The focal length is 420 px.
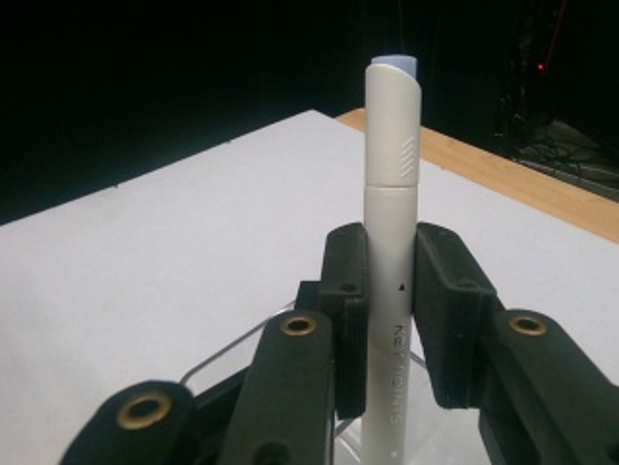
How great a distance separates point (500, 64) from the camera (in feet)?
4.532

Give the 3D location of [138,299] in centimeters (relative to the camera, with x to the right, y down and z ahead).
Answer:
(-11.7, 4.6, 30.0)

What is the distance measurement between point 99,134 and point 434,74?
1.230 m

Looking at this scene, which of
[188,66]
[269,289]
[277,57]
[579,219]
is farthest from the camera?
[277,57]

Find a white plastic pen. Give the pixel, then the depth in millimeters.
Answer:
[391,223], 87 millimeters

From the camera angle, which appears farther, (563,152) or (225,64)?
(563,152)

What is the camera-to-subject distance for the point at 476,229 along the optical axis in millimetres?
342

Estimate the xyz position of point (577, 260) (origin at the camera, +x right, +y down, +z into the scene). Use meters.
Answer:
(0.207, 0.022, 0.308)

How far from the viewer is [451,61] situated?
4.716 ft

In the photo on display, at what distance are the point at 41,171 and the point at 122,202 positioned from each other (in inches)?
10.20

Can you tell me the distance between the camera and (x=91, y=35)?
1.879ft

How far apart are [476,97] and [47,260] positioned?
1.473 m

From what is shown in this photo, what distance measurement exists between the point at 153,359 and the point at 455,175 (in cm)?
31.1

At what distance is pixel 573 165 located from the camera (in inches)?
65.05

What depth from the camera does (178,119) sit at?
70.4 cm

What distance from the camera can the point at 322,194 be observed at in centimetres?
39.3

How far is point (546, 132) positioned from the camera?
1.878m

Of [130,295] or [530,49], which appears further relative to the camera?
[530,49]
